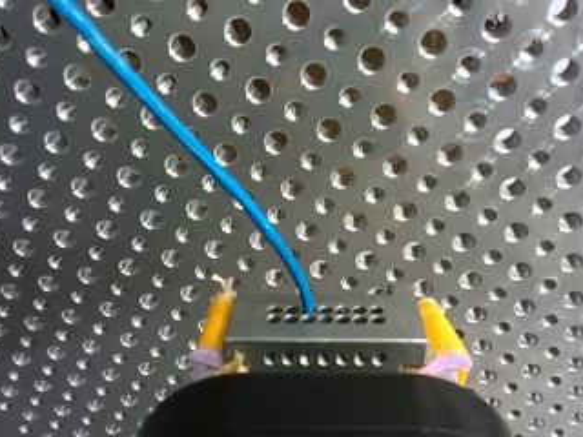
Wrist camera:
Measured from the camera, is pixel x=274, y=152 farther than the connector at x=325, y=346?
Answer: Yes.
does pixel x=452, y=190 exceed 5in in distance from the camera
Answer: Yes.
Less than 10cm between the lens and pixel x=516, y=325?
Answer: No.
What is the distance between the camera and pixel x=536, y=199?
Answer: The camera is 20.2cm from pixel x=536, y=199.
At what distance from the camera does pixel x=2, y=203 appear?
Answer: Somewhere near 22.3cm.
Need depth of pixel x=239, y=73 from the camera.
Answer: About 18.6cm.
